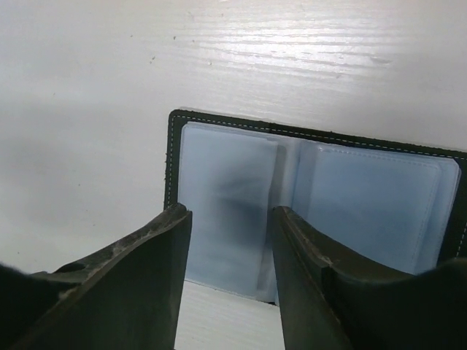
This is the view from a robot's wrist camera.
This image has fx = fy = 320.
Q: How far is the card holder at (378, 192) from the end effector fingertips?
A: 7.0 centimetres
